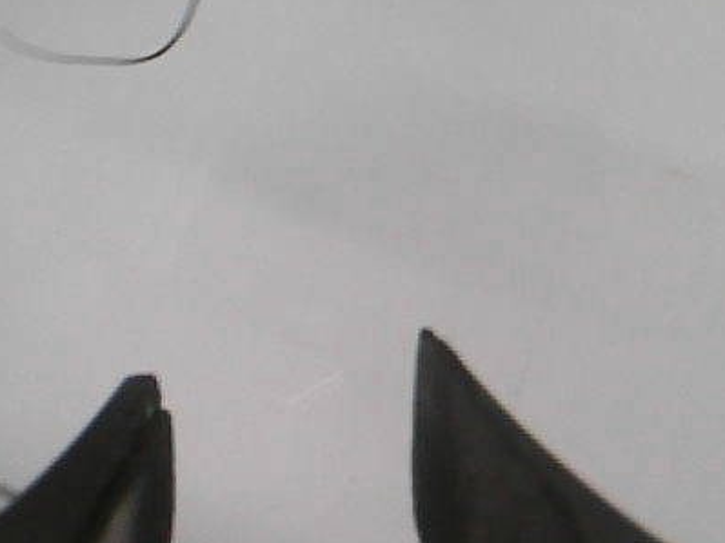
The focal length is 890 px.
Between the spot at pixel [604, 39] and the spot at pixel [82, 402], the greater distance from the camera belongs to the spot at pixel [82, 402].
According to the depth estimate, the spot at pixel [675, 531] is 37.0 centimetres from the camera.
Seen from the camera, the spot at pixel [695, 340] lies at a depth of 34.4 centimetres.
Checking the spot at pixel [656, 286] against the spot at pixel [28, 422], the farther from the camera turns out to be the spot at pixel [28, 422].
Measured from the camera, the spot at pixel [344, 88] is 33.6 centimetres away.
